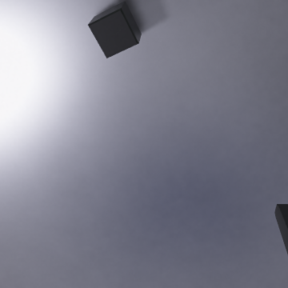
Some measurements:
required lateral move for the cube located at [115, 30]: left
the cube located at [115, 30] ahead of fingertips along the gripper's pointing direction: 267 mm
